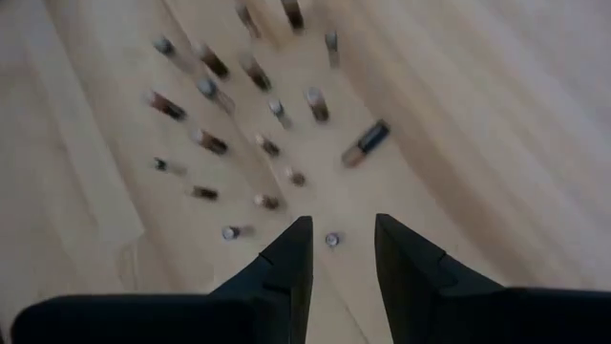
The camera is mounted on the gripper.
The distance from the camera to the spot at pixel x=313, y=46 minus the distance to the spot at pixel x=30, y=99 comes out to -6 centimeters.
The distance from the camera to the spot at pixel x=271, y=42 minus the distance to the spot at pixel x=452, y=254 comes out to 7 centimeters.
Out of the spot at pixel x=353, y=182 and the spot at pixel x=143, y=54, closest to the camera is the spot at pixel x=353, y=182.
